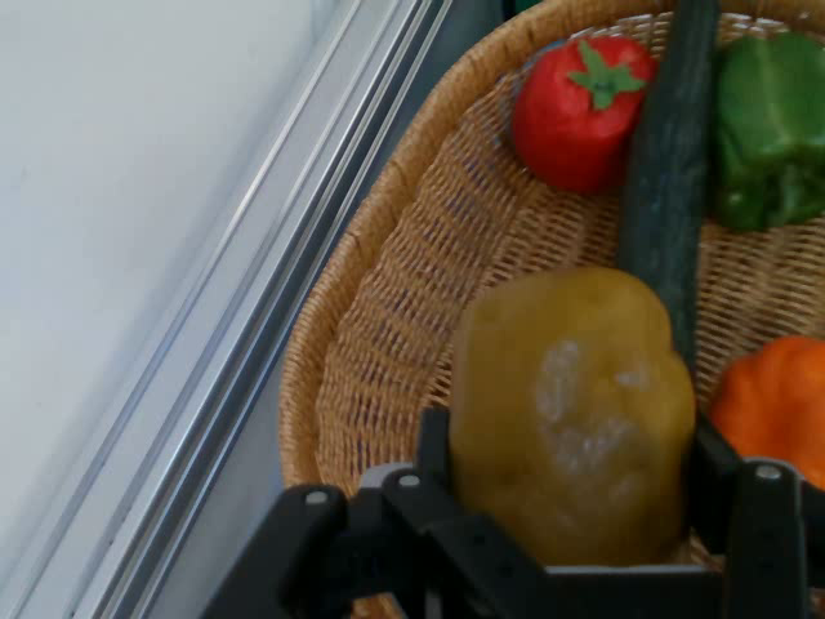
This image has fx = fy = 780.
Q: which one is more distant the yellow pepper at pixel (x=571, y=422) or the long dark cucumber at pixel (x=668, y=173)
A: long dark cucumber
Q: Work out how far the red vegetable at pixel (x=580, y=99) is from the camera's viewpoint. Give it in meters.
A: 0.374
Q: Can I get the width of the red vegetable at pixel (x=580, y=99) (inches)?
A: 2.2
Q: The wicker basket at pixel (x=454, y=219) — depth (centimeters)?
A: 41.5
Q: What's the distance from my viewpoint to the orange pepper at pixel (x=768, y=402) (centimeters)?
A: 29.7
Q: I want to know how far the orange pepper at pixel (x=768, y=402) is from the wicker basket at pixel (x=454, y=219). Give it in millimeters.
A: 183
